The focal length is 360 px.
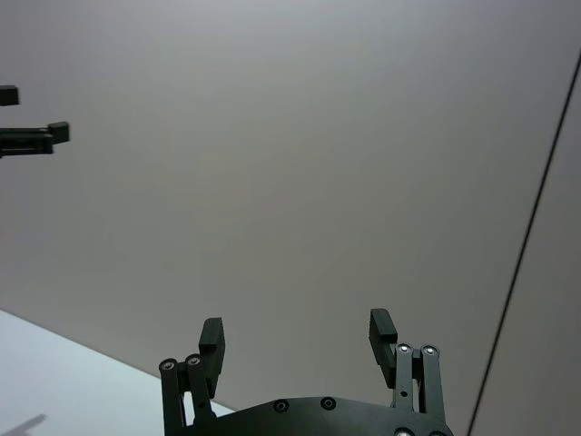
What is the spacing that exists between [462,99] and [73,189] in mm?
640

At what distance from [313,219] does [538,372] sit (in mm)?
321

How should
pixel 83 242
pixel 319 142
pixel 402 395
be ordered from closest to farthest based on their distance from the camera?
pixel 402 395 → pixel 319 142 → pixel 83 242

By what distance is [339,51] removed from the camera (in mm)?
464

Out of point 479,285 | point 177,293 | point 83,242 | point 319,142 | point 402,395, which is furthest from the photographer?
point 83,242

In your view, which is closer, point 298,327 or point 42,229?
point 298,327

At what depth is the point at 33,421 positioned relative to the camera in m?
0.47

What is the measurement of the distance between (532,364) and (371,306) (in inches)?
7.52

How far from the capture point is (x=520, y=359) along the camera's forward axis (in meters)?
0.41

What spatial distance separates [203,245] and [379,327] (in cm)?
43.7

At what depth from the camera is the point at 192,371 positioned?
13.2cm

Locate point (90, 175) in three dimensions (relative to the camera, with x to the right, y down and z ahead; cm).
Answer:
(-34.9, -7.5, 62.6)

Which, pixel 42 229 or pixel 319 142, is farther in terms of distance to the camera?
pixel 42 229

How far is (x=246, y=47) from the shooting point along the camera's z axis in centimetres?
51.0

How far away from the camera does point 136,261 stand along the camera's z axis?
1.968 ft

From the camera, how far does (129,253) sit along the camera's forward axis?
1.983 feet

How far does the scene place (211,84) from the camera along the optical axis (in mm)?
534

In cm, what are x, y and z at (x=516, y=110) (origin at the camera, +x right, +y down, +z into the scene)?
(25.6, -12.1, 39.7)

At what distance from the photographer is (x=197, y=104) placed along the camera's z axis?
1.786 feet

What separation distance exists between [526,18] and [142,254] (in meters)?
0.61

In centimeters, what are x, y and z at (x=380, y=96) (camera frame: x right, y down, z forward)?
(11.7, -15.3, 44.9)

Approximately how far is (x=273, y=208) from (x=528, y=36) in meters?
0.36

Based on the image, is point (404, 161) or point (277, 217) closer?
point (404, 161)
